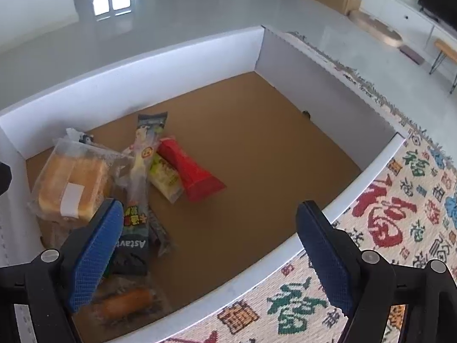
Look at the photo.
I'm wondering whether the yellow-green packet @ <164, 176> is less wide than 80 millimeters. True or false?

True

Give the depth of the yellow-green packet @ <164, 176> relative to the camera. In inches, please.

It's about 12.3 inches away.

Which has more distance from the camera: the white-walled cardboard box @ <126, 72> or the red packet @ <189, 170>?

The white-walled cardboard box is the farther one.

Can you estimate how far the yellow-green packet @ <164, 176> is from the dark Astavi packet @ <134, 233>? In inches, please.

Just about 3.5 inches.

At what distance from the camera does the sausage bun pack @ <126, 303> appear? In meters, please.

About 0.220 meters.

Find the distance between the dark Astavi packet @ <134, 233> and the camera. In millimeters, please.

Roughly 240 millimeters.

